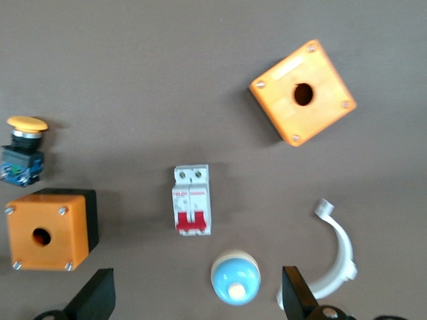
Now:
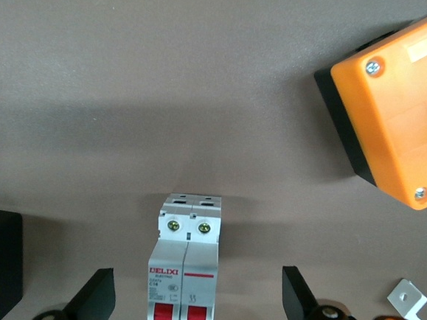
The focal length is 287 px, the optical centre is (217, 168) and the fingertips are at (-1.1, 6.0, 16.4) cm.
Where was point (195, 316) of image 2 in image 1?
[198, 216]
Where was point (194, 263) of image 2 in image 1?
[194, 188]
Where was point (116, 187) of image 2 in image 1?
[148, 166]
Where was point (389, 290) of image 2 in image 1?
[315, 206]
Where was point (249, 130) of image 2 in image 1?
[217, 124]
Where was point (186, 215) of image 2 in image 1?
[188, 169]
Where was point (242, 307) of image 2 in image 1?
[230, 231]
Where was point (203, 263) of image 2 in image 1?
[199, 187]
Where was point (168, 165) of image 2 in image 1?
[176, 150]
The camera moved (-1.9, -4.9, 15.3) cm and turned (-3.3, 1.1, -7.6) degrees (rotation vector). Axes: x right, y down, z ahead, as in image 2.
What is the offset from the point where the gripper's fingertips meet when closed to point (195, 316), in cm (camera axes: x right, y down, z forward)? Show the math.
In image 1: (198, 216)
Lens distortion: small
Without the rotation = (198, 216) rotated by (3.3, -1.1, 7.6) degrees = (188, 196)
Shift in y = 196 − 316 = -120 px
Pixels from centre = 196 − 168 = 28 px
Depth = (focal length × move down − pixels from centre × move ahead) / shift = (287 × (-4.9) − 28 × 15.3) / (-120) = (-1406.3 − 428.4) / (-120) = -1834.7 / (-120) = 15.3 cm
Right of the camera = (x − centre x) × depth / focal length = (195 − 217) × 15.3 / 287 = -1.2 cm
Down from the camera = (y − centre y) × depth / focal length = (316 − 168) × 15.3 / 287 = 7.9 cm
From the fingertips = (right, down, depth) − fingertips = (-1.2, 7.9, 15.3) − (-1.1, 6.0, 16.4) = (-0.1, 1.9, -1.1) cm
Would closing now pinch that exact spot? no
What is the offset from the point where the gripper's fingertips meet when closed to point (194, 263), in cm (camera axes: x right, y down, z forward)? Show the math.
In image 1: (194, 188)
Lens distortion: small
Without the rotation = (194, 188) rotated by (3.3, -1.1, 7.6) degrees = (187, 168)
Shift in y = 168 − 263 = -95 px
Pixels from centre = 168 − 168 = 0 px
Depth = (focal length × move down − pixels from centre × move ahead) / shift = (287 × (-4.9) − 0 × 15.3) / (-95) = (-1406.3 − 0) / (-95) = -1406.3 / (-95) = 14.8 cm
Right of the camera = (x − centre x) × depth / focal length = (194 − 217) × 14.8 / 287 = -1.2 cm
Down from the camera = (y − centre y) × depth / focal length = (263 − 168) × 14.8 / 287 = 4.9 cm
From the fingertips = (right, down, depth) − fingertips = (-1.2, 4.9, 14.8) − (-1.1, 6.0, 16.4) = (-0.1, -1.1, -1.6) cm
Would closing now pinch that exact spot? maybe
